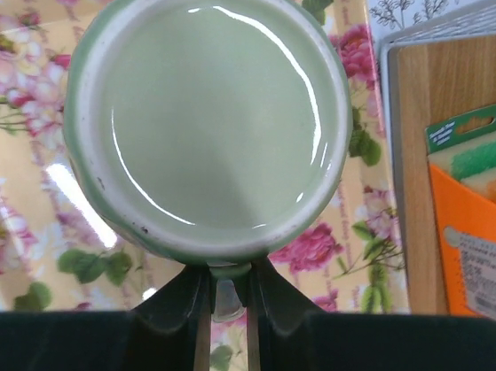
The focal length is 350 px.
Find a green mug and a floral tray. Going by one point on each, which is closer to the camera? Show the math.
Green mug: at (212, 121), depth ≈ 9.2 cm
Floral tray: at (3, 192), depth ≈ 16.7 cm
Compare the depths: 9.2 < 16.7
Closer: green mug
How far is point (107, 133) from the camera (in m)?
0.09
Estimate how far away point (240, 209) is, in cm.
9.6
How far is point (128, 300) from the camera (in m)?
0.19
